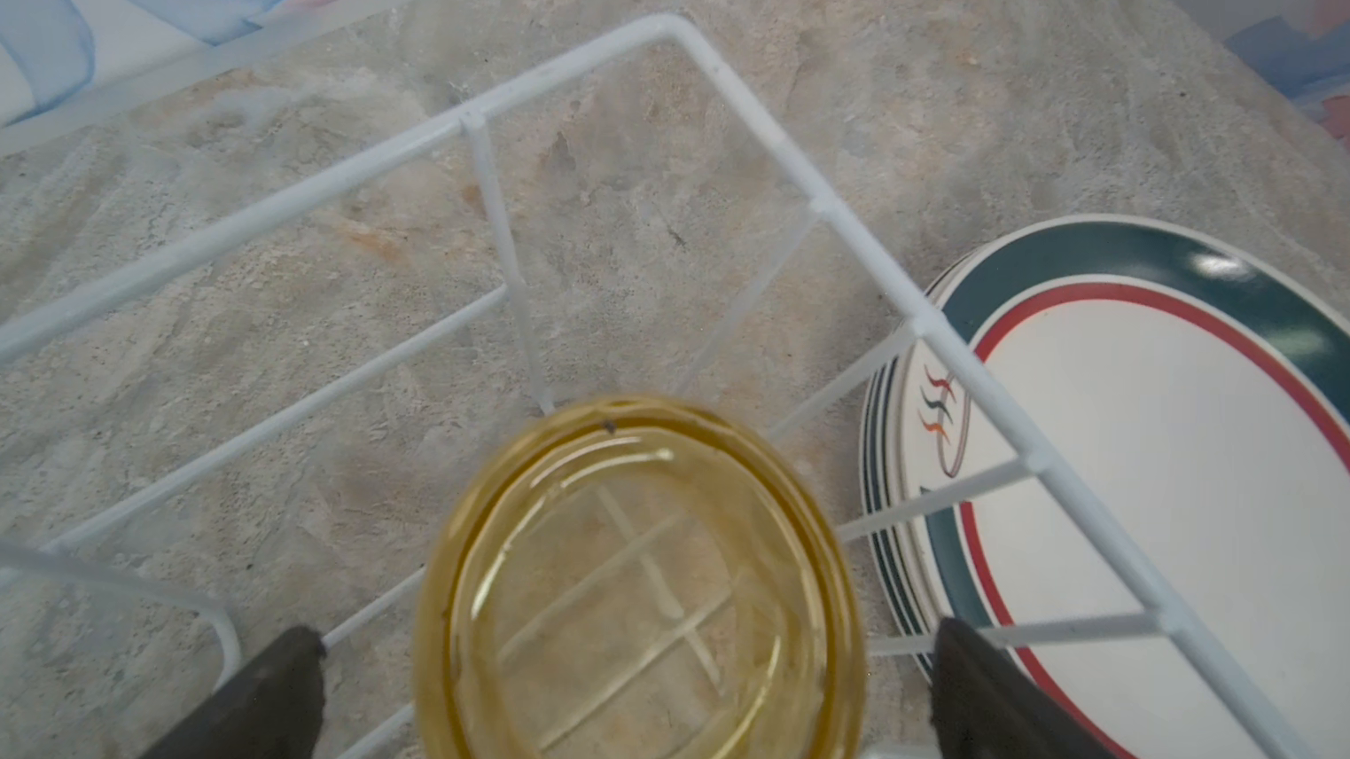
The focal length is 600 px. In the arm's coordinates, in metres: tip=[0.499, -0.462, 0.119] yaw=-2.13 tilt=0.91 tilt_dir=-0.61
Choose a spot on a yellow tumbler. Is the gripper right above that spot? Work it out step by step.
Yellow tumbler: at (643, 700)
Going straight down, the gripper lands at: (590, 642)
Offset right in the image ≈ 0.016 m
Offset up in the image ≈ -0.015 m
Image right, in the arm's axes = (cos(yaw), sin(yaw)) = (cos(-2.13), sin(-2.13)) = (-0.531, -0.848)
Image up, in the arm's axes = (-sin(yaw), cos(yaw)) = (0.848, -0.531)
Move = offset right × image right + offset up × image up = 0.016 × (-0.531, -0.848) + (-0.015) × (0.848, -0.531) = (-0.021, -0.006) m
New position = tip + move = (0.499, -0.462) + (-0.021, -0.006) = (0.478, -0.468) m
Distance to move = √((-0.021)² + (-0.006)²) = 0.022 m
Lined up (within 0.02 m)? 0.022 ≥ 0.02, so no
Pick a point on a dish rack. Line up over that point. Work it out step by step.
Dish rack: at (865, 250)
Going straight down, the gripper lands at: (590, 642)
Offset right in the image ≈ 0.044 m
Offset up in the image ≈ 0.059 m
Image right, in the arm's axes = (cos(yaw), sin(yaw)) = (cos(-2.13), sin(-2.13)) = (-0.531, -0.848)
Image up, in the arm's axes = (-sin(yaw), cos(yaw)) = (0.848, -0.531)
Move = offset right × image right + offset up × image up = 0.044 × (-0.531, -0.848) + 0.059 × (0.848, -0.531) = (0.027, -0.069) m
New position = tip + move = (0.499, -0.462) + (0.027, -0.069) = (0.526, -0.531) m
Distance to move = √(0.027² + (-0.069)²) = 0.074 m
Already lined up (within 0.02 m)? 0.074 ≥ 0.02, so no
